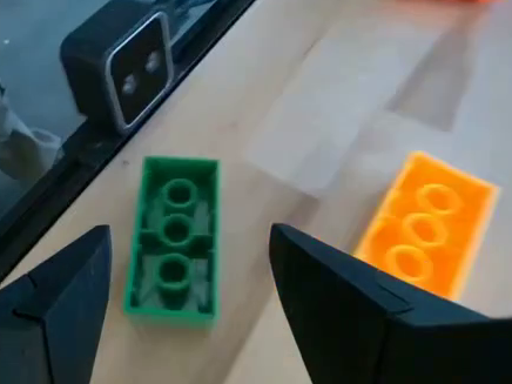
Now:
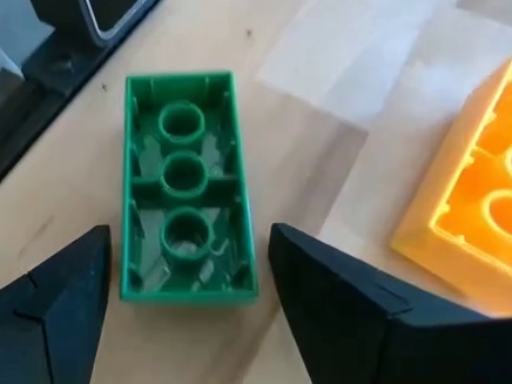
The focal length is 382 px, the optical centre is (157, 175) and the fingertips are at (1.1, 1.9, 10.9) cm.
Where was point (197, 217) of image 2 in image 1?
[183, 260]
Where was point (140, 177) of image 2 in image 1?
[146, 229]
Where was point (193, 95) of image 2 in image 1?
[189, 174]
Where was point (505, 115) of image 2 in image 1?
[405, 193]
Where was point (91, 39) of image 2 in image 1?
[116, 129]
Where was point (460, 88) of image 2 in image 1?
[387, 169]
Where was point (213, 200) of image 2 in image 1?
[196, 253]
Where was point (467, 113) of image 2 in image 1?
[387, 189]
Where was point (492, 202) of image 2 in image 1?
[397, 253]
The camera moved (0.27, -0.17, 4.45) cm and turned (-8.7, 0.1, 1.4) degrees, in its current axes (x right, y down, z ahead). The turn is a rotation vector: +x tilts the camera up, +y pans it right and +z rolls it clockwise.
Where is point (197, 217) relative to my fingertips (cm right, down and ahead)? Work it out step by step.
Same point in image 1: (183, 260)
Lens distortion: small
With the camera's turn undone = (183, 260) rotated by (8.7, -0.1, -1.4) degrees = (183, 200)
Disparity in y = 200 - 217 = -17 px
Pixels from centre = 200 - 175 = 25 px
Depth = (focal length × move down - pixels from centre × move ahead) / disparity = (382 × (-0.17) - 25 × 4.45) / (-17) = (-64.94 - 111.25) / (-17) = -176.19 / (-17) = 10.4 cm
Right of the camera = (x - centre x) × depth / focal length = (197 - 157) × 10.4 / 382 = 1.1 cm
Down from the camera = (y - centre y) × depth / focal length = (217 - 175) × 10.4 / 382 = 1.1 cm
Offset = (right, down, depth) - fingertips = (1.1, 1.1, 10.4) - (1.1, 1.9, 10.9) = (0.0, -0.8, -0.5) cm
Between the fingers? yes
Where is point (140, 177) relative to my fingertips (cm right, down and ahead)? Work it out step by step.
Same point in image 1: (146, 229)
Lens distortion: small
With the camera's turn undone = (146, 229) rotated by (8.7, -0.1, -1.4) degrees = (146, 171)
Disparity in x = 146 - 140 = 6 px, too small to triangulate
Depth ≈ 10.1 cm
Right of the camera = (x - centre x) × depth / focal length = (140 - 157) × 10.1 / 382 = -0.4 cm
Down from the camera = (y - centre y) × depth / focal length = (177 - 175) × 10.1 / 382 = 0.1 cm
Offset = (right, down, depth) - fingertips = (-0.4, 0.1, 10.1) - (1.1, 1.9, 10.9) = (-1.5, -1.8, -0.8) cm
Between the fingers? no
